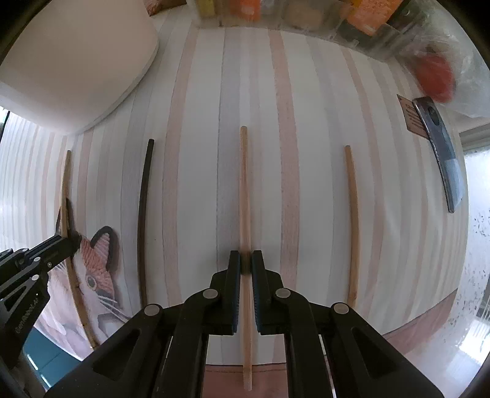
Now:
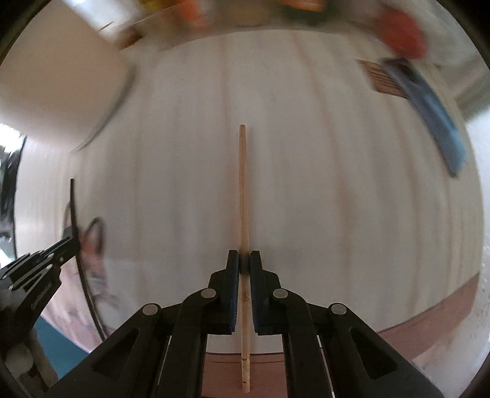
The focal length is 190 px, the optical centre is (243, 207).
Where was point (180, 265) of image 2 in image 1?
hidden
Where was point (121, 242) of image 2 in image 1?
hidden
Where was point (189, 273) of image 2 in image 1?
hidden
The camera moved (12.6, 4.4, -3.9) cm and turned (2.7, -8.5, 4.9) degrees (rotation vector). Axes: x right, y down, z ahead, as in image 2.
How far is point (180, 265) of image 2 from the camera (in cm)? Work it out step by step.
In image 1: hidden, so can't triangulate
Depth by eye ≈ 11.8 cm
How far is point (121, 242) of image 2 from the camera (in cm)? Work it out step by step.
In image 1: hidden, so can't triangulate
Depth by eye ≈ 12.4 cm
